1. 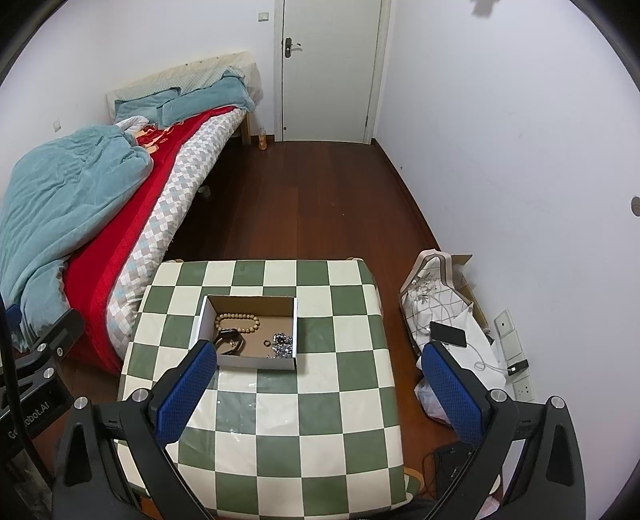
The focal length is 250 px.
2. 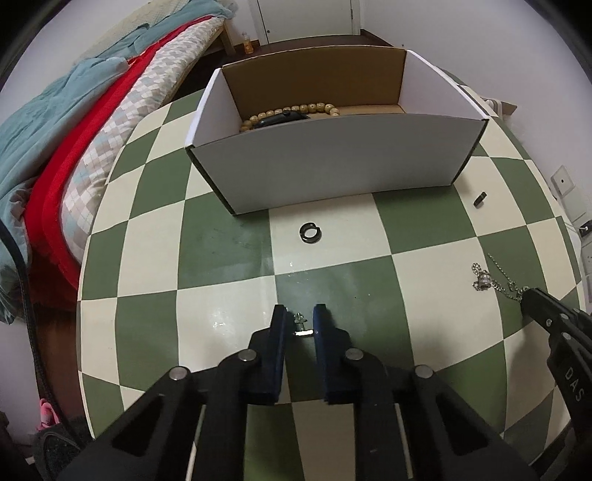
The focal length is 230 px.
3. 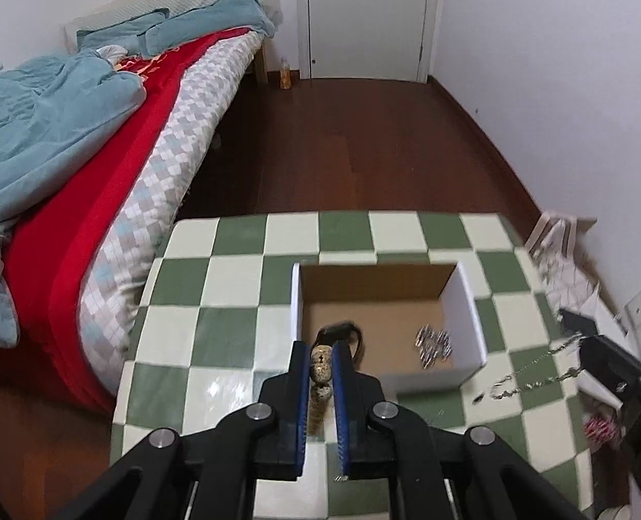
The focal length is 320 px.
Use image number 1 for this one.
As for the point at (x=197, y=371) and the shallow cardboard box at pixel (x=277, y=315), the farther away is the shallow cardboard box at pixel (x=277, y=315).
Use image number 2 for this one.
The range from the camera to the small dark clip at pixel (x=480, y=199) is 0.136 m.
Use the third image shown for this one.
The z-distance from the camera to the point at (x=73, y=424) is 0.619 m.
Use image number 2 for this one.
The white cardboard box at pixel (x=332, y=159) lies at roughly 0.122 m from the camera.
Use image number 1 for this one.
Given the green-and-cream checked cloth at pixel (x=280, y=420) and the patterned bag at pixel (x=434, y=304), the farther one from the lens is the patterned bag.
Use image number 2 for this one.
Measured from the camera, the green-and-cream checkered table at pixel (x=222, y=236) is 0.161 m away.
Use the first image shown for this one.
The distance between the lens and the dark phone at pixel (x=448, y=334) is 0.760 m.
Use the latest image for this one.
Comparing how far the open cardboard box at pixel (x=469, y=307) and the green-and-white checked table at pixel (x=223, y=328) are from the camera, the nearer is the open cardboard box.
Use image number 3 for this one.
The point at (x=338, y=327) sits 0.323 m from the camera.
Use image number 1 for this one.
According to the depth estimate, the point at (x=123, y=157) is 0.673 m from the camera.
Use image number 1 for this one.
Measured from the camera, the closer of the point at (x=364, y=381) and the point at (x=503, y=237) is the point at (x=364, y=381).
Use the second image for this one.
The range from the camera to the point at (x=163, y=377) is 0.062 m.
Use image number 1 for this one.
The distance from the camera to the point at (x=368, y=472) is 0.322 m.
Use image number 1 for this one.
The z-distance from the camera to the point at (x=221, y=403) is 0.389 m.
